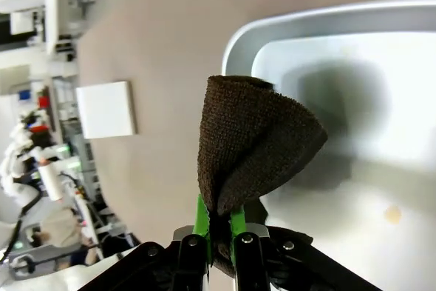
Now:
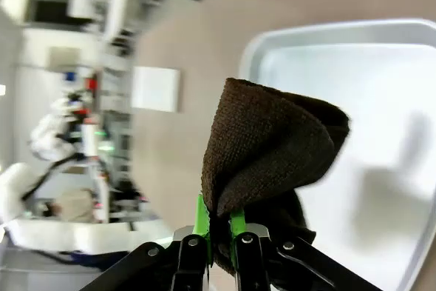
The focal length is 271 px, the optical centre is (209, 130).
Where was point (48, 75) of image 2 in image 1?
[3, 99]
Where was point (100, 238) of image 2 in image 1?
hidden
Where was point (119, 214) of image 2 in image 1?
[105, 228]
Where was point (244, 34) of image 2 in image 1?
[207, 22]
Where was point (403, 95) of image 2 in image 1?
out of view
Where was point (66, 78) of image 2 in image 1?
[21, 98]
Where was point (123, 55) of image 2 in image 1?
[71, 59]
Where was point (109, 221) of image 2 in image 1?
[98, 238]
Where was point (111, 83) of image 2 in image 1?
[65, 91]
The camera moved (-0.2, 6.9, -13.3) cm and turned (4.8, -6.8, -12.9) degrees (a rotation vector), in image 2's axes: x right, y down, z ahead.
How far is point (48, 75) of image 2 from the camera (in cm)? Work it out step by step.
In image 1: (3, 99)
Lens distortion: too large to triangulate
Estimated depth ≈ 483.7 cm
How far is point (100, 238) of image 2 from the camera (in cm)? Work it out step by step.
In image 1: hidden, so can't triangulate
Estimated depth ≈ 82.4 cm
